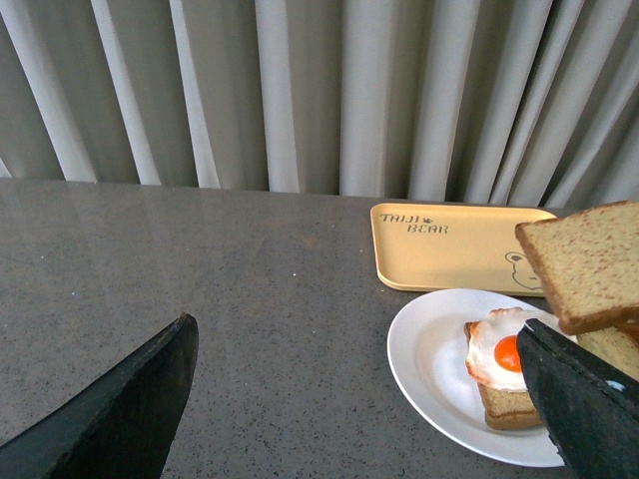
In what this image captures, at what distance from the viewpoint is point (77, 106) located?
693mm

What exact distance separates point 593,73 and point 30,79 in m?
0.87

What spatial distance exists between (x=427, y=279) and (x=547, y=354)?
43.7cm

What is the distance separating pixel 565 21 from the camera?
518mm

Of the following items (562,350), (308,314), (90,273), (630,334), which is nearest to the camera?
(562,350)

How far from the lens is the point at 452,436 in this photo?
308 millimetres

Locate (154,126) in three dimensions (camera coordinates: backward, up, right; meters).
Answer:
(-0.690, 0.207, -0.287)

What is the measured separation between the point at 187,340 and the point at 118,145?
2.545 ft

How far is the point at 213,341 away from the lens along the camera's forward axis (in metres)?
0.42

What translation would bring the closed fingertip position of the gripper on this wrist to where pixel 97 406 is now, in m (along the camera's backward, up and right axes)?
(0.034, -0.006, -0.047)

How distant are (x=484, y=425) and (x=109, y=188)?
739 mm

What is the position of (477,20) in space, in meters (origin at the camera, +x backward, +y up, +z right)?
(-0.530, 0.302, 0.213)

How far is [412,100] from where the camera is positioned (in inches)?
25.52

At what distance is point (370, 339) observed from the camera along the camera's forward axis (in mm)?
428

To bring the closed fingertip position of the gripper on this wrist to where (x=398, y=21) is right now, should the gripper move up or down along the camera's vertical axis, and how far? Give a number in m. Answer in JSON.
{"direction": "up", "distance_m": 0.337}

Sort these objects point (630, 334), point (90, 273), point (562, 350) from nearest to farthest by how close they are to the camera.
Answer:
point (562, 350) → point (630, 334) → point (90, 273)

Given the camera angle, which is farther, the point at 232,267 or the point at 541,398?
the point at 232,267

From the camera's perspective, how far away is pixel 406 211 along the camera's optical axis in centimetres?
67.6

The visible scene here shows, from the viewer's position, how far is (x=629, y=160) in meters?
0.64

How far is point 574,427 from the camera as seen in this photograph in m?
0.08

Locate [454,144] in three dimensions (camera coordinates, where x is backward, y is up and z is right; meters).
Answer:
(-0.676, 0.172, 0.230)

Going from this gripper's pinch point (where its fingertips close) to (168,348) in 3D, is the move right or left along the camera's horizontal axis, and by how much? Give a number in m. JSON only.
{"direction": "left", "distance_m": 0.041}

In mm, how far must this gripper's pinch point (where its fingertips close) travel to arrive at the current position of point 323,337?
337

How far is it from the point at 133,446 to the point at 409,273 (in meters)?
0.48

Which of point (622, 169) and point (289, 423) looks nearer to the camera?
point (289, 423)

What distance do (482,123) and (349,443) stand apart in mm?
539

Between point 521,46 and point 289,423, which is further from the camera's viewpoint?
point 521,46
